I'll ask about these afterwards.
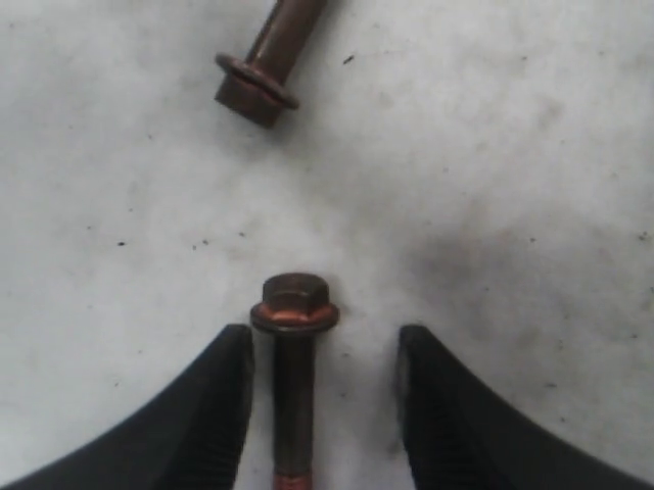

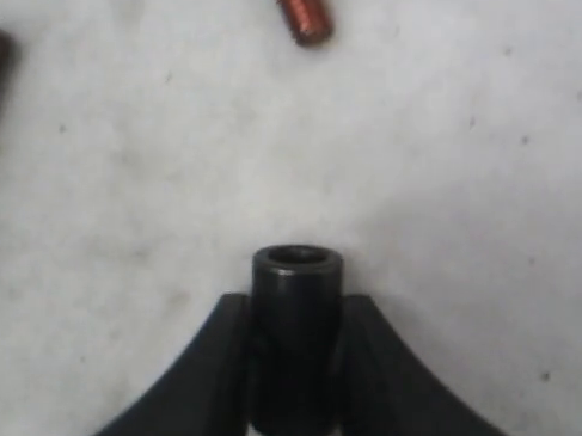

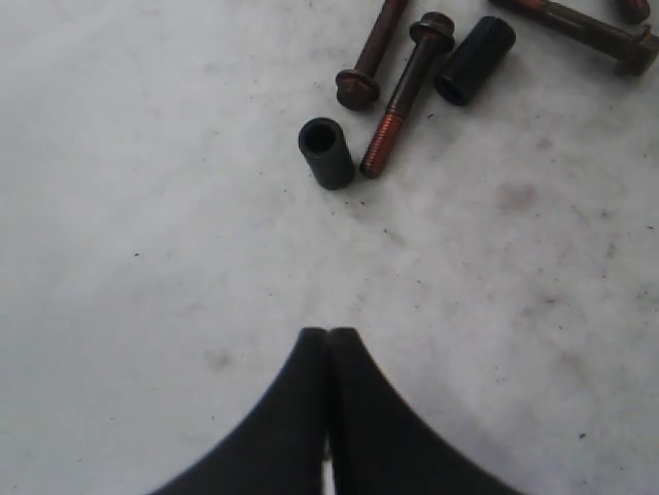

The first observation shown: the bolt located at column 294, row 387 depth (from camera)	118 mm.
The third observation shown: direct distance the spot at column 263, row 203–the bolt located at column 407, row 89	80 mm.
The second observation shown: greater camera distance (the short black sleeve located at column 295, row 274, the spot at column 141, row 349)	The spot at column 141, row 349.
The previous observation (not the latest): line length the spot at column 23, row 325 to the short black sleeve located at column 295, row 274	70 mm.
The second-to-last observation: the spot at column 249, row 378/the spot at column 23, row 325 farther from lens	The spot at column 23, row 325.
